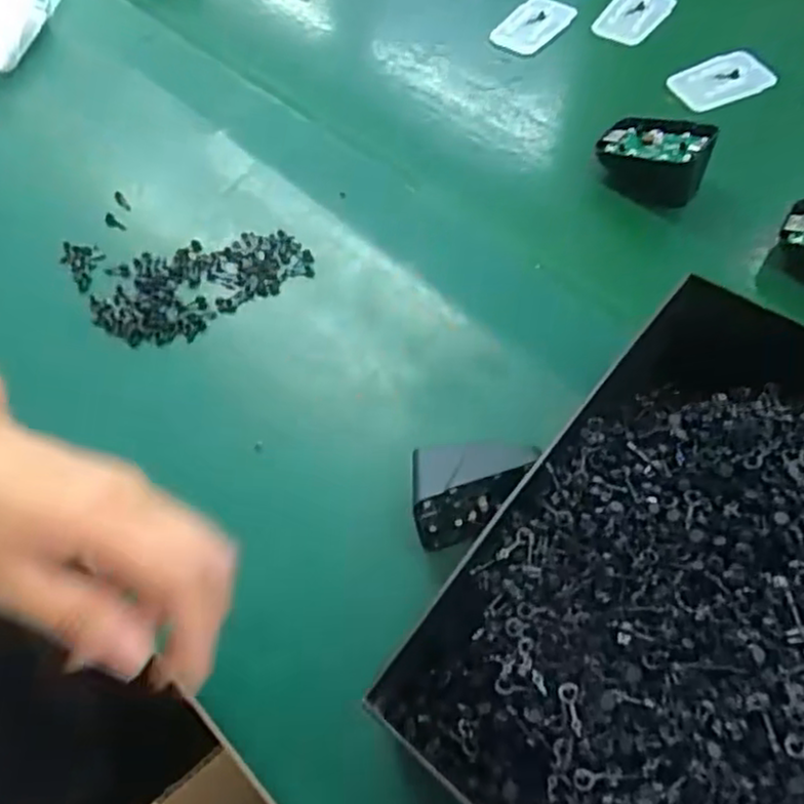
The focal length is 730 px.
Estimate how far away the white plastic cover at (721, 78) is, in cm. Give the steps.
Edge pixels: (674, 96), (765, 65)
Actual size ≈ 6.8 cm
Size in pixels = √((765 − 674)² + (96 − 65)²) = 96 px
Depth = focal length × actual size / size in pixels = 730 × 6.8 / 96 = 51.7 cm
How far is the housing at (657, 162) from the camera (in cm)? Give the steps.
Edge pixels: (595, 146), (714, 146)
Actual size ≈ 7.6 cm
Size in pixels = 714 − 595 = 119 px
Depth = focal length × actual size / size in pixels = 730 × 7.6 / 119 = 46.6 cm
